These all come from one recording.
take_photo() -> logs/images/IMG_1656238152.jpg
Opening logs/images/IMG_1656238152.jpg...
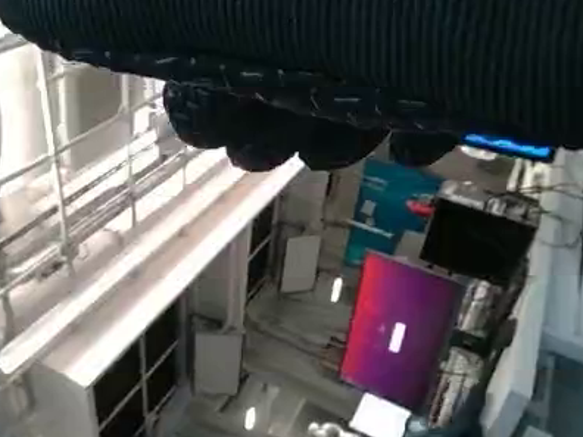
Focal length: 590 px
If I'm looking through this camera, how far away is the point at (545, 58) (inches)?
~2.4 in.
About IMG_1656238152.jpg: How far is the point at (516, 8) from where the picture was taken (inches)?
~2.3 in.
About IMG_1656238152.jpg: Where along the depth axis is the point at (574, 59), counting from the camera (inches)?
~2.3 in.
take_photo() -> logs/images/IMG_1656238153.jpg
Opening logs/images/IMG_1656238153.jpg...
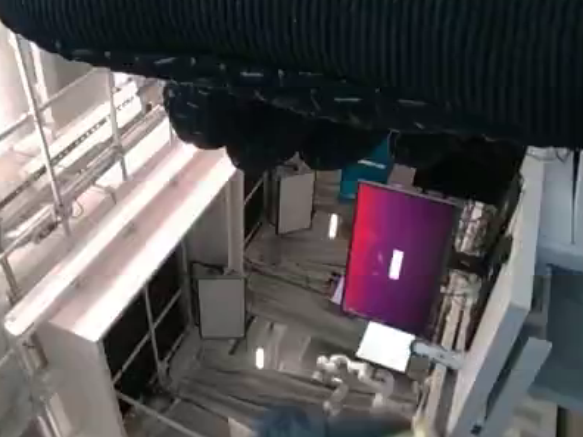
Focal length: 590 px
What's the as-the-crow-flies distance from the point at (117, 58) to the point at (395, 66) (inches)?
~1.5 in.
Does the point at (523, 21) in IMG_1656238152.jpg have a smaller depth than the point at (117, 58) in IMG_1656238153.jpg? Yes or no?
Yes.
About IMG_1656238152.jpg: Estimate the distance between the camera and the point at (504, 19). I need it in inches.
~2.4 in.
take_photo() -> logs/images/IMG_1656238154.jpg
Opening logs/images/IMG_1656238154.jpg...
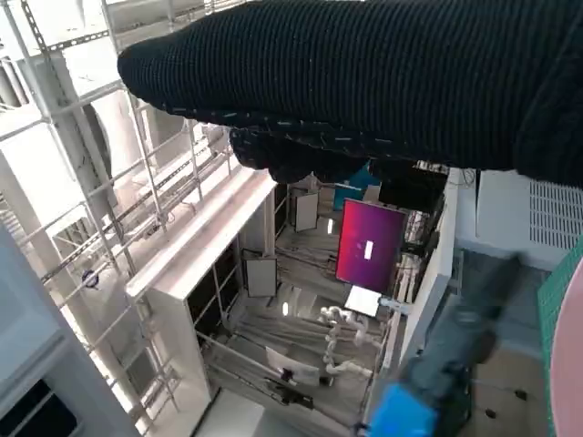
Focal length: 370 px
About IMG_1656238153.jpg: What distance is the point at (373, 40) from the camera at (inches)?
~2.5 in.
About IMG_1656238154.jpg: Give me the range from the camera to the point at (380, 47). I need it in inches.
~3.4 in.
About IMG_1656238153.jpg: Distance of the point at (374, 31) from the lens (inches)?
~2.5 in.
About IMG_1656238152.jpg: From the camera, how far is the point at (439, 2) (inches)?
~2.4 in.
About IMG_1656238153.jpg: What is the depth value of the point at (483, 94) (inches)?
~2.5 in.
